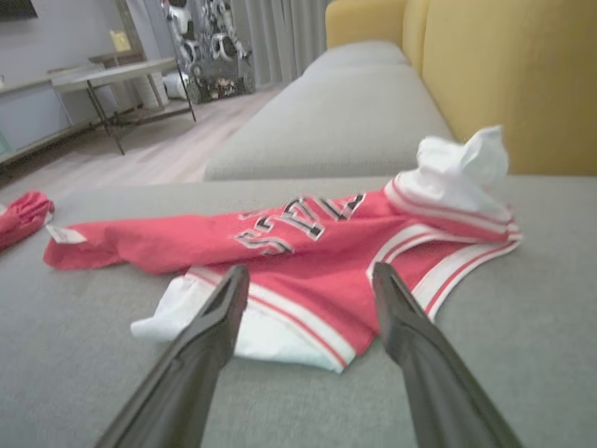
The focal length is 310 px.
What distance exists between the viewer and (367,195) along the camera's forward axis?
0.29 m

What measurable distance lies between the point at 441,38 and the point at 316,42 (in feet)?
9.33

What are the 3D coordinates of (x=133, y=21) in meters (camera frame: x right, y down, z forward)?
(-1.593, -1.953, 3.081)

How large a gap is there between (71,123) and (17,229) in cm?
240.4

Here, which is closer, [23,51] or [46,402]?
[46,402]

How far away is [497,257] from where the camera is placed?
0.839ft

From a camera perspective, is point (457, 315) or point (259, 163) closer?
point (457, 315)

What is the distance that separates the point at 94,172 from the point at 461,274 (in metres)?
2.12

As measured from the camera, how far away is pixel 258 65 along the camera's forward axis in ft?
12.01

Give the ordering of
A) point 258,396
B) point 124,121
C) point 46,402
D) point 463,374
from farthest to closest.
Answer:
point 124,121
point 46,402
point 258,396
point 463,374

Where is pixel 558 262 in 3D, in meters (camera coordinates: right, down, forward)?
(0.217, 0.031, 0.244)

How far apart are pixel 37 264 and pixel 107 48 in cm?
350.4

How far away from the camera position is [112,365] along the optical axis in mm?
227

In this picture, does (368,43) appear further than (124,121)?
No

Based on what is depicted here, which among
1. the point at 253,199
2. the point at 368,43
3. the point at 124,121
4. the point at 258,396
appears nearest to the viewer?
the point at 258,396

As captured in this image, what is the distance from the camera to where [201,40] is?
10.878 ft

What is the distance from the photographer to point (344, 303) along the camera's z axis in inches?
8.23

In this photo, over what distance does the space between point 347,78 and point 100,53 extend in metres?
2.90

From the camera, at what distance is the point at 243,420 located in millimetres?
181

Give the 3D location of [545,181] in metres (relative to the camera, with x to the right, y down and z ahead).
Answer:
(0.310, -0.054, 0.375)

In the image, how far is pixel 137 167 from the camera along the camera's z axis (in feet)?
5.91

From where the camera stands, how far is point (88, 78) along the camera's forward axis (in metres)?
1.87

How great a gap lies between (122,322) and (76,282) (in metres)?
0.10
